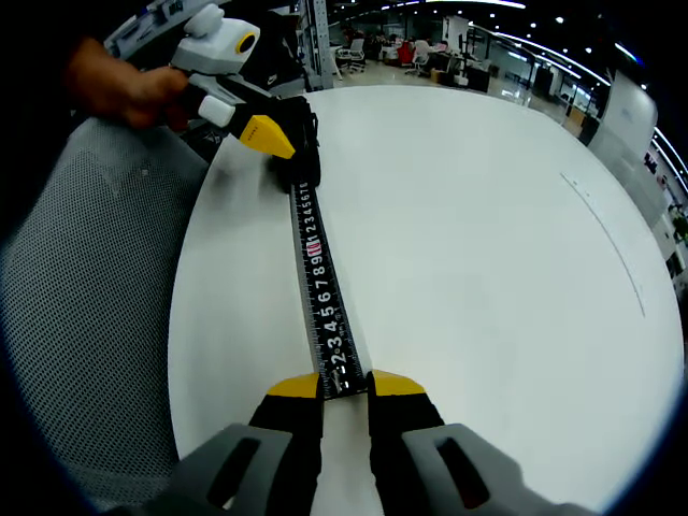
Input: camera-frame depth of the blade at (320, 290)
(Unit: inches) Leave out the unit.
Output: 5.7
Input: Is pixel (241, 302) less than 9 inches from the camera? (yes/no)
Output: Yes
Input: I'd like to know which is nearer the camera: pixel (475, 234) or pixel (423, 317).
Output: pixel (423, 317)
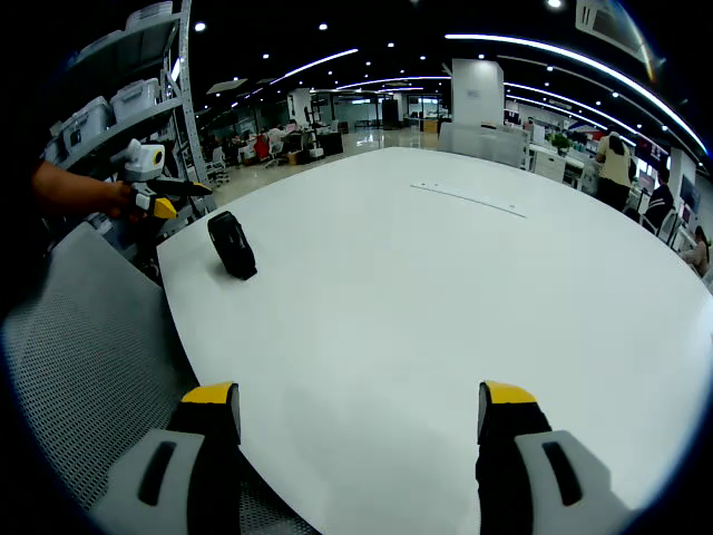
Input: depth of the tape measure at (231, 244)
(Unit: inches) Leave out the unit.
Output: 11.6
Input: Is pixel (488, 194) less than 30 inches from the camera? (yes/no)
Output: Yes
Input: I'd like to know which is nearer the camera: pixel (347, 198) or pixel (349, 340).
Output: pixel (349, 340)
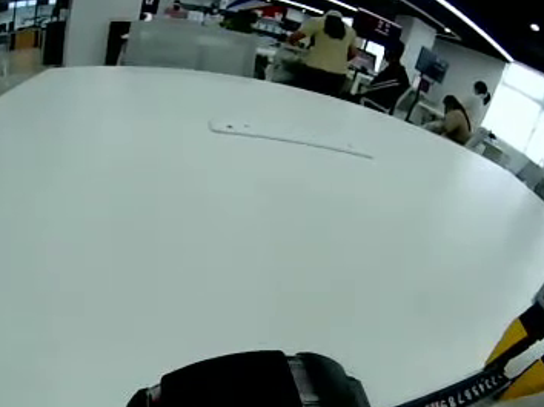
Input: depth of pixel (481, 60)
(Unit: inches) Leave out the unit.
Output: 208.3
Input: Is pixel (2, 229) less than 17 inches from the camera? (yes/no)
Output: Yes
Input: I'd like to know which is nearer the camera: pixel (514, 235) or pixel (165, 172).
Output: pixel (165, 172)
